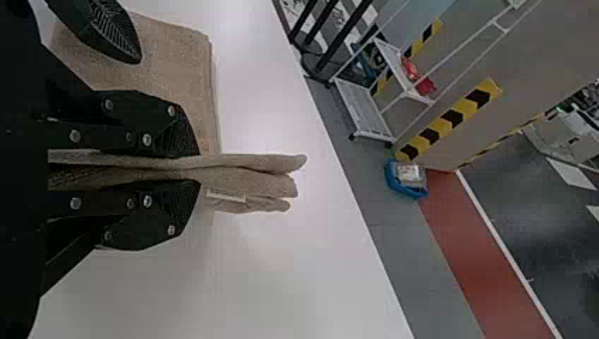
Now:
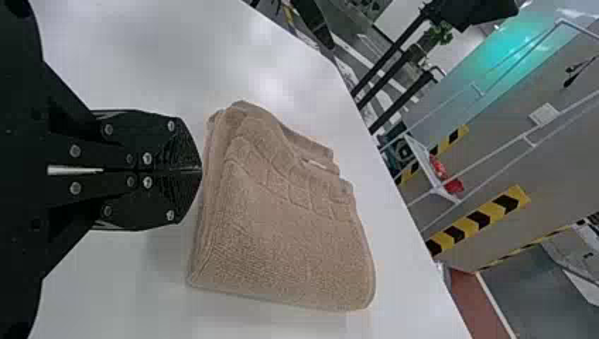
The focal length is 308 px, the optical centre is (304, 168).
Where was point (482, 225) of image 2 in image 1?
[455, 123]
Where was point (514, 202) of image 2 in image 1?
[486, 96]
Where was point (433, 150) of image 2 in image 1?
[406, 52]
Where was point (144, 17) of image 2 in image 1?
out of view
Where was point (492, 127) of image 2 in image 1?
[465, 17]
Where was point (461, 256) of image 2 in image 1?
[439, 156]
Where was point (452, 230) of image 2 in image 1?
[427, 133]
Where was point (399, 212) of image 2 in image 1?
[302, 111]
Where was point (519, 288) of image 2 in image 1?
[499, 180]
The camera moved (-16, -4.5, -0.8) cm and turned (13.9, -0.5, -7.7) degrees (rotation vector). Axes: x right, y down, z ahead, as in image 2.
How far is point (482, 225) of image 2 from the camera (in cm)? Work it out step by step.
Match in image 1: (455, 123)
Lens distortion: small
Corrected for the turn = (455, 123) rotated by (-13.9, 0.5, 7.7) degrees = (458, 219)
Parallax in x = 458 - 482 = -24 px
Pixels from centre = 458 - 304 = 154 px
Depth = (focal length * move right - pixels from centre * move ahead) / parallax = (308 * (-16) - 154 * (-0.8)) / (-24) = (-4928 - (-123.2)) / (-24) = -4804.8 / (-24) = 200.2 cm
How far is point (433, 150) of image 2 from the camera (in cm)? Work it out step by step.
Match in image 1: (406, 52)
Lens distortion: small
Corrected for the turn = (406, 52) rotated by (-13.9, 0.5, 7.7) degrees = (413, 145)
Parallax in x = 413 - 433 = -20 px
Pixels from centre = 413 - 304 = 109 px
Depth = (focal length * move right - pixels from centre * move ahead) / parallax = (308 * (-16) - 109 * (-0.8)) / (-20) = (-4928 - (-87.2)) / (-20) = -4840.8 / (-20) = 242.0 cm
